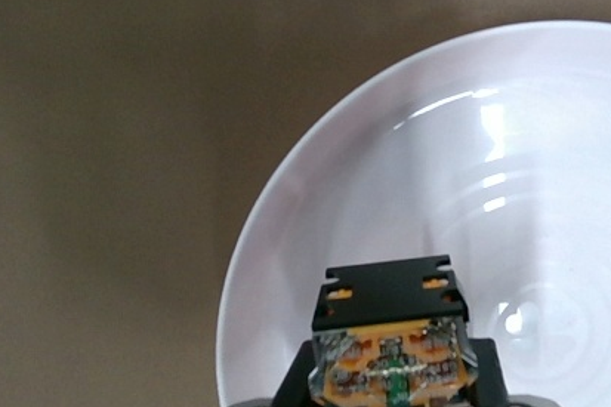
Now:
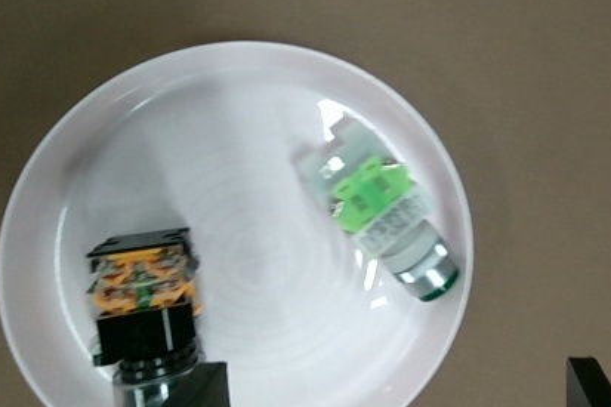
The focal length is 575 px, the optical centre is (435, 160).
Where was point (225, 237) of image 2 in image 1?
[501, 296]
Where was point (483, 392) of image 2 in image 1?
out of view
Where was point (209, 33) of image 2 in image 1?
[552, 1]
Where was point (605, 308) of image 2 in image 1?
out of view
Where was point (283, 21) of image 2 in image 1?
out of view
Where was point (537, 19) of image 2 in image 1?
out of view
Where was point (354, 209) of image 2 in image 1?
out of view
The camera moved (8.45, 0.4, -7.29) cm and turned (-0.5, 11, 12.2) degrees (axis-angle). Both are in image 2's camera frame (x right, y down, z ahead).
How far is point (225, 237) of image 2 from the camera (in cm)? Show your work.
In image 1: (501, 296)
Lens distortion: small
Without the rotation = (501, 296) rotated by (0.5, -11, -12.2) degrees = (418, 284)
Parallax in x = 418 - 225 = 193 px
Pixels from centre = 418 - 435 = -17 px
Depth = (focal length * move right - pixels from centre * move ahead) / parallax = (575 * 8.45 - (-17) * (-7.29)) / 193 = (4858.75 - 123.93) / 193 = 4734.82 / 193 = 24.5 cm
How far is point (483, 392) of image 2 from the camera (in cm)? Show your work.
In image 1: out of view, so can't triangulate
Estimated depth ~ 29.0 cm
